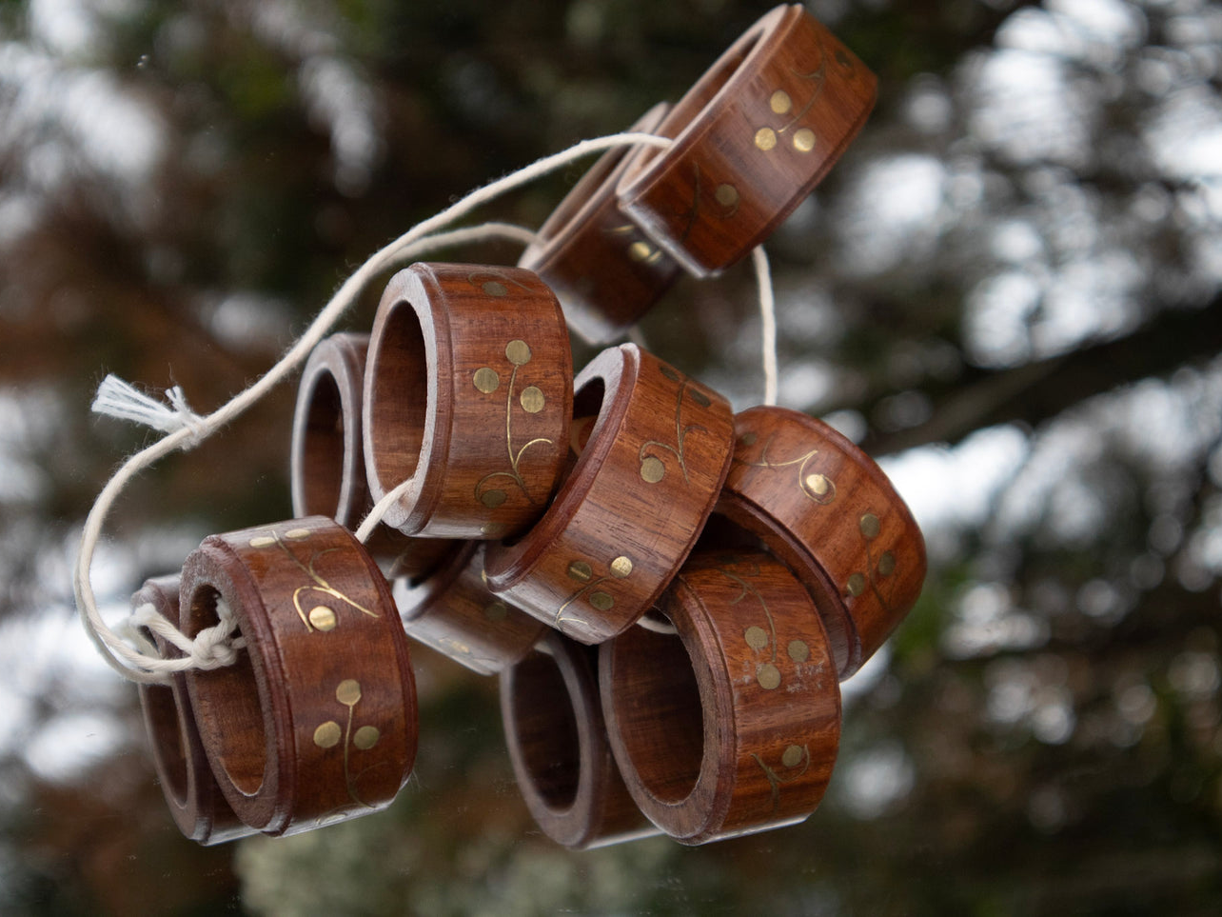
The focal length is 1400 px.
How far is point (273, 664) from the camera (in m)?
0.203
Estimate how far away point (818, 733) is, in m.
0.228
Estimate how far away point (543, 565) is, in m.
0.218
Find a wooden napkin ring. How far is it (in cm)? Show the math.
Pixel: (301, 676)
Endpoints: (273, 525), (328, 822)
Apparent size = √((328 - 273)² + (822 - 525)²) = 302 px
Physical size ≈ 4.5 cm
Depth = focal length · physical size / apparent size = 1400 · 4.5 / 302 = 20.9 cm
